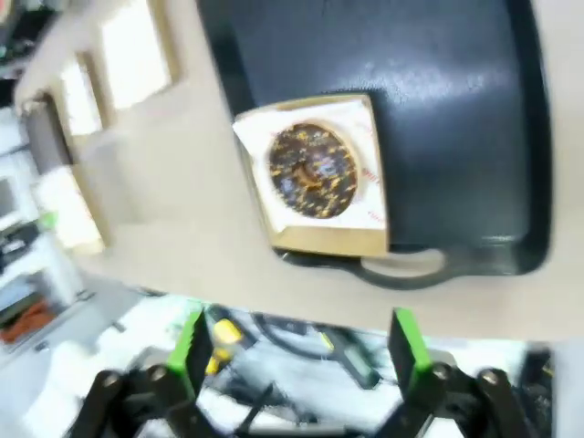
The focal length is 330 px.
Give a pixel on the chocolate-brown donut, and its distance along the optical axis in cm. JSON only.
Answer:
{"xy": [312, 170], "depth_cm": 29.1}

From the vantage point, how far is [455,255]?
285 mm

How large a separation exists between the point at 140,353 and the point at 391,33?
0.934m

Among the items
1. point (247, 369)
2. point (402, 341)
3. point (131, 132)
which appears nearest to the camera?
point (402, 341)

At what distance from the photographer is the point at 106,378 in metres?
0.084

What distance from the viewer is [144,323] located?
2.765ft

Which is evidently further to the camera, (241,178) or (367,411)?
(367,411)

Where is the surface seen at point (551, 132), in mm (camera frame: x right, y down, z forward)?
(190, -70, 183)

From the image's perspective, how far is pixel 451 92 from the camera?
0.230 meters

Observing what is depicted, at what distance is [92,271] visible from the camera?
32.21 inches

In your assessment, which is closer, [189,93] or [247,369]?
[189,93]

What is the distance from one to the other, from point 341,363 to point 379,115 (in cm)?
50.5

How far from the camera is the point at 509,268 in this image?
0.820 feet

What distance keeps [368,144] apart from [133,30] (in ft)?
1.146

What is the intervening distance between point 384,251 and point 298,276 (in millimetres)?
150

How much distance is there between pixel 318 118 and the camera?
0.889 ft

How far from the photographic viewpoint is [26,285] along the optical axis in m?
3.060

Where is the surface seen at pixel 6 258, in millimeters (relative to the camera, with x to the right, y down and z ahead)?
(-3452, 375, 2917)
